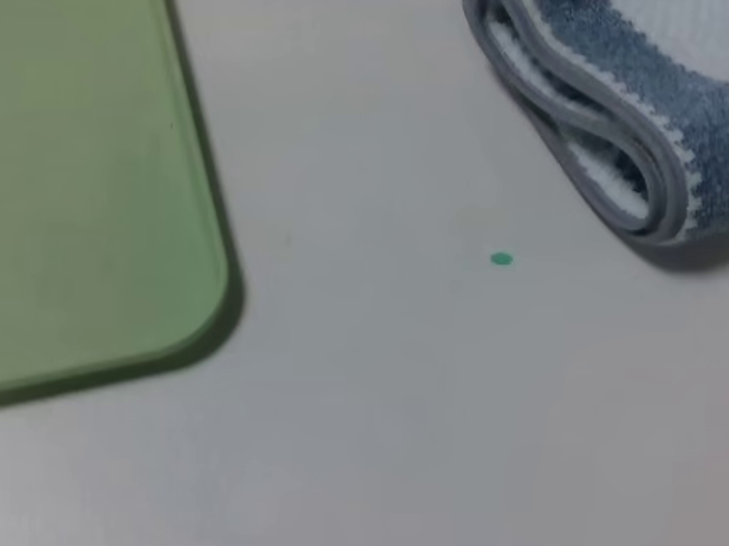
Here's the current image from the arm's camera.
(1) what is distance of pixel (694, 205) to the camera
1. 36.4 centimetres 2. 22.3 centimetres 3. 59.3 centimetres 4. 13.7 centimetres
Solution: 1
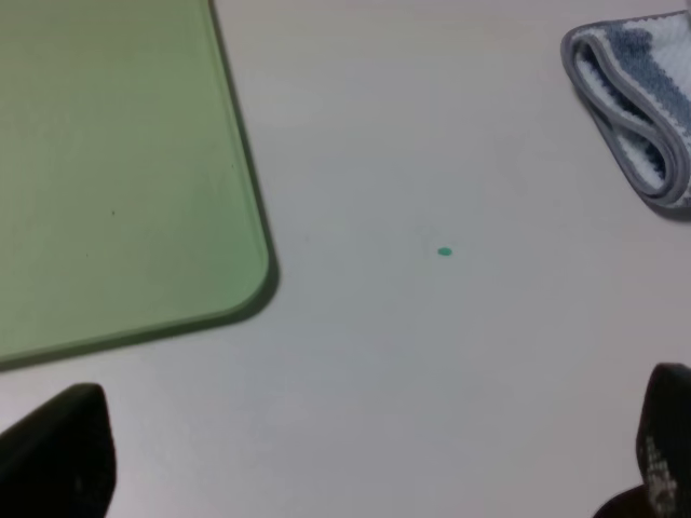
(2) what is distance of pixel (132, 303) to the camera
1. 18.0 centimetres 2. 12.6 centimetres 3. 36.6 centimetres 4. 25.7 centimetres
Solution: 3
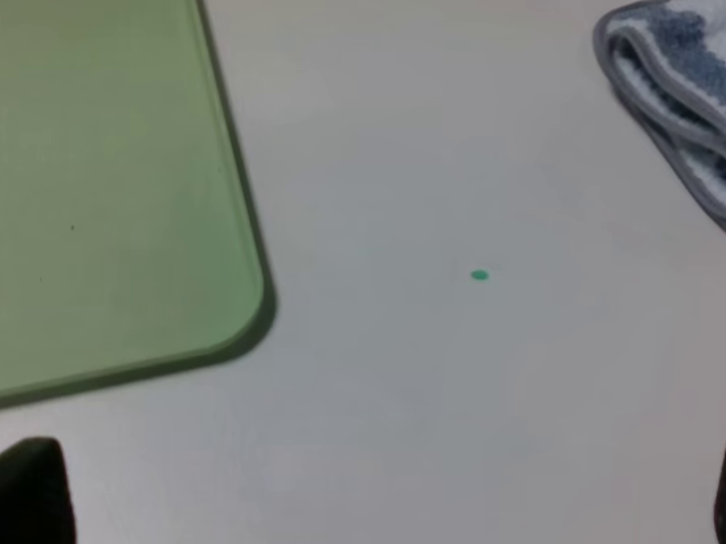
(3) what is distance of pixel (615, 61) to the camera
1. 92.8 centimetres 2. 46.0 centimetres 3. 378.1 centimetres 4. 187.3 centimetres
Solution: 2
